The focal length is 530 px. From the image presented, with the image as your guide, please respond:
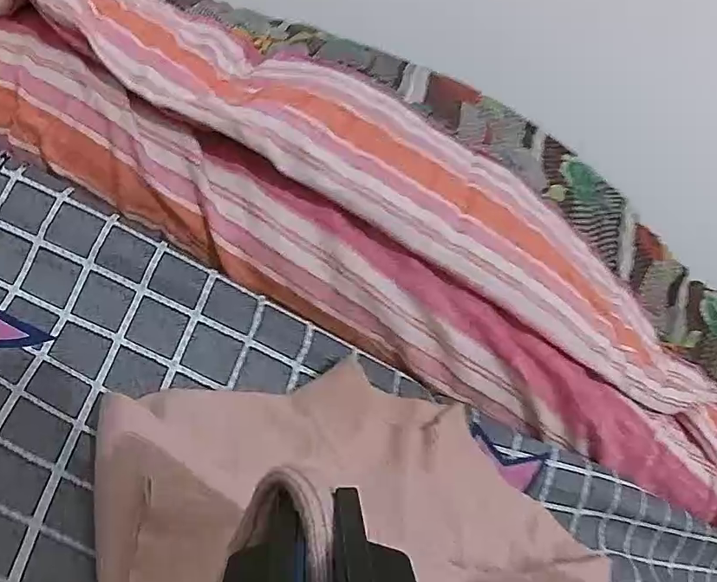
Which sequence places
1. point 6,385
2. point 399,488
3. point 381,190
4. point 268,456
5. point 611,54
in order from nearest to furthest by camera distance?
point 6,385 < point 268,456 < point 399,488 < point 381,190 < point 611,54

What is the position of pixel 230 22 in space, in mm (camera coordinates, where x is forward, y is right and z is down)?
(478, -121, -275)

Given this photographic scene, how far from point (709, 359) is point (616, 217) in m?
0.237

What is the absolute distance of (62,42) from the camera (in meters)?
0.363

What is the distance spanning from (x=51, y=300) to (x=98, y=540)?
182 millimetres

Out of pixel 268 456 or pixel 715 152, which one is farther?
pixel 715 152

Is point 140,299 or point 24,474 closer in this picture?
point 24,474

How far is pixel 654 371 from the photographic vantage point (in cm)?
50.4

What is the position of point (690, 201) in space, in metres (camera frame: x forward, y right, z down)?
(0.618, 0.450, -0.137)

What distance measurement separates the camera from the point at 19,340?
0.289 metres

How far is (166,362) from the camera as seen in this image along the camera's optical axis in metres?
0.341

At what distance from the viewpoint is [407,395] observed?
0.424 metres

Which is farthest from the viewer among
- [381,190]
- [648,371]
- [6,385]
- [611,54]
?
[611,54]

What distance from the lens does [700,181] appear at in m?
0.610

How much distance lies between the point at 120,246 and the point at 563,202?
42.8cm

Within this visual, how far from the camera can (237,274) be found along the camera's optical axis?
0.397 m

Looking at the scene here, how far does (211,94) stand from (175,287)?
0.151 m

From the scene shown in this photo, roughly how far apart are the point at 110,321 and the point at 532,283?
33.0 centimetres

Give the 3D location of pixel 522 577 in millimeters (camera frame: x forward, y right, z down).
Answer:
(350, 130, 212)

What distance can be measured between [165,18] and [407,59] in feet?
0.952

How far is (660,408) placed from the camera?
1.591 ft

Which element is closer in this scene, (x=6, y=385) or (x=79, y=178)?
(x=6, y=385)

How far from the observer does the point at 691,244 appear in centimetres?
63.5
